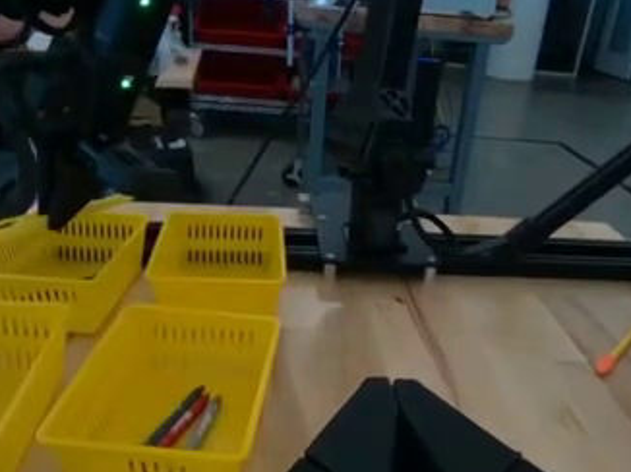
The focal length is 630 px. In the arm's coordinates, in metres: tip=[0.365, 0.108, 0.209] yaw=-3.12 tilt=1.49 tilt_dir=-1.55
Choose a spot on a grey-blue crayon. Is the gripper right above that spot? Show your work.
Grey-blue crayon: pixel (213, 407)
Spot straight below the gripper: below the image
Gap right in the image ≈ -0.097 m
Gap up in the image ≈ 0.277 m
Image right, in the arm's axes = (cos(yaw), sin(yaw)) = (cos(-3.12), sin(-3.12)) = (-1.000, -0.022)
Image up, in the arm's axes = (-sin(yaw), cos(yaw)) = (0.022, -1.000)
Move = gap right * image right + gap up * image up = -0.097 * (-1.000, -0.022) + 0.277 * (0.022, -1.000) = (0.103, -0.275) m
New position = tip + move = (0.365, 0.108) + (0.103, -0.275) = (0.468, -0.167) m
Length of the move = sqrt(0.103^2 + (-0.275)^2) = 0.294 m
Lined up (within 0.02 m)? 0.294 >= 0.02, so no
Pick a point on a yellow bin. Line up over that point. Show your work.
Yellow bin: pixel (171, 349)
Spot straight below the gripper: below the image
Gap right in the image ≈ -0.135 m
Gap up in the image ≈ 0.318 m
Image right, in the arm's axes = (cos(yaw), sin(yaw)) = (cos(-3.12), sin(-3.12)) = (-1.000, -0.022)
Image up, in the arm's axes = (-sin(yaw), cos(yaw)) = (0.022, -1.000)
Move = gap right * image right + gap up * image up = -0.135 * (-1.000, -0.022) + 0.318 * (0.022, -1.000) = (0.142, -0.315) m
New position = tip + move = (0.365, 0.108) + (0.142, -0.315) = (0.507, -0.207) m
Length of the move = sqrt(0.142^2 + (-0.315)^2) = 0.346 m
Lined up before the move (within 0.02 m)? 0.346 >= 0.02, so no
